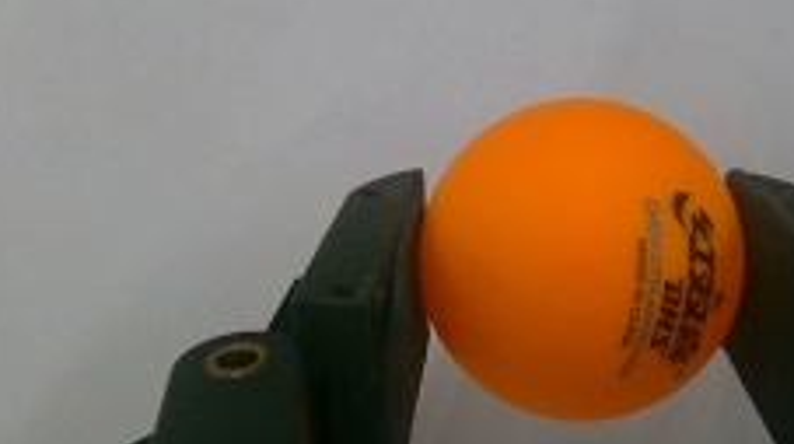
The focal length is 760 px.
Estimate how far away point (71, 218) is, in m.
0.15
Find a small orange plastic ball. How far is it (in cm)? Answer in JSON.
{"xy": [585, 263], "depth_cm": 7.7}
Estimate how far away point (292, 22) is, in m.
0.18
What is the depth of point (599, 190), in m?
0.08
